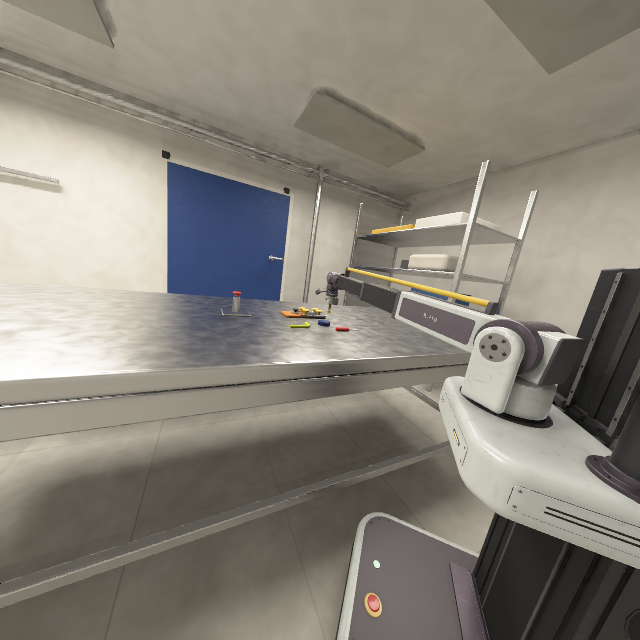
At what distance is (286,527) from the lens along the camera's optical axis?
102.4 centimetres

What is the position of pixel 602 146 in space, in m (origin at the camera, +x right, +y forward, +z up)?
(3.526, 2.873, 2.166)

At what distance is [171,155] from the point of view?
366.0 cm

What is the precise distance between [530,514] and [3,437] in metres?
0.937

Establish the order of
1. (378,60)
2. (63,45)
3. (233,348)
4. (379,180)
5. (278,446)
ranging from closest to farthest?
(233,348)
(278,446)
(378,60)
(63,45)
(379,180)

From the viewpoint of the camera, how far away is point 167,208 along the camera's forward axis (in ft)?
12.128

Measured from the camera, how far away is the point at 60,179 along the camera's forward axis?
321.7 cm

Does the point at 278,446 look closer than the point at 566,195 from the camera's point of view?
Yes

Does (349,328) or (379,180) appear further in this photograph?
(379,180)

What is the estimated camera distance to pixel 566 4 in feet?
5.074

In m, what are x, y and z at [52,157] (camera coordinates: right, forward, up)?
(-3.647, 3.137, 2.215)

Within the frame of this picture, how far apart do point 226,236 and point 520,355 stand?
14.892 ft

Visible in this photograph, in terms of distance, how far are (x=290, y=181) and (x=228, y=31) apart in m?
2.359

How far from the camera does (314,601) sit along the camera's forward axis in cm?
80.7

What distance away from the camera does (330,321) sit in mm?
1390

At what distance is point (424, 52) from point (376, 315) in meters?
2.477

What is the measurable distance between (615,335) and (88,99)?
5.126m

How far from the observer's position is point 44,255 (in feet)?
10.926

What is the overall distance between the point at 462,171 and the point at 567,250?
2.132 metres

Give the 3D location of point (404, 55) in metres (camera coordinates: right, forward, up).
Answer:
(0.794, 2.163, 2.486)

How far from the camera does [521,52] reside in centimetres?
199.2

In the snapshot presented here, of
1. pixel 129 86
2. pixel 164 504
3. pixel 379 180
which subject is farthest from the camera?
pixel 379 180
